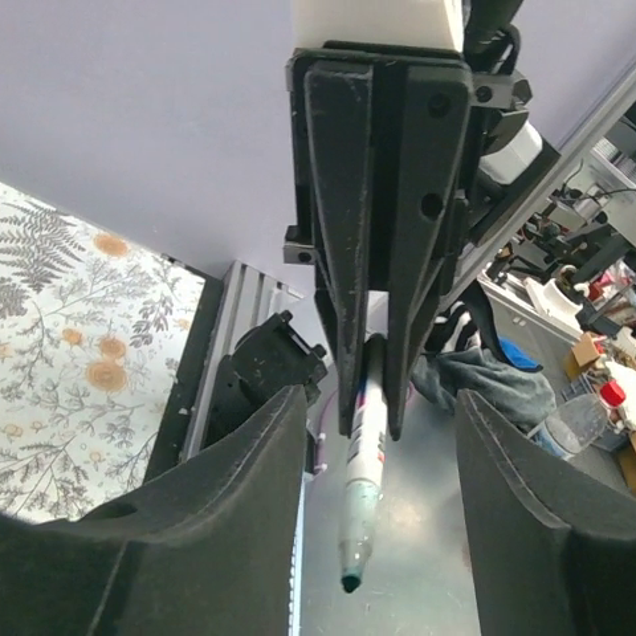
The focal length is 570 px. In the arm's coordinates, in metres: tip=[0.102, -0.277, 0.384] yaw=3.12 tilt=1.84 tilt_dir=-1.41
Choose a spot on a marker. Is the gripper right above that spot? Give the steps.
Marker: at (370, 420)
Going straight down, the gripper lands at: (349, 435)
Gap right in the image ≈ 0.007 m
Gap up in the image ≈ 0.012 m
Image right, in the arm's axes = (cos(yaw), sin(yaw)) = (cos(3.12), sin(3.12)) = (-1.000, 0.022)
Image up, in the arm's axes = (-sin(yaw), cos(yaw)) = (-0.022, -1.000)
Move = gap right * image right + gap up * image up = 0.007 * (-1.000, 0.022) + 0.012 * (-0.022, -1.000) = (-0.007, -0.012) m
New position = tip + move = (0.102, -0.277) + (-0.007, -0.012) = (0.095, -0.289) m
Distance to move = sqrt((-0.007)^2 + (-0.012)^2) = 0.014 m
Lined up (within 0.02 m)? 0.014 < 0.02, so yes
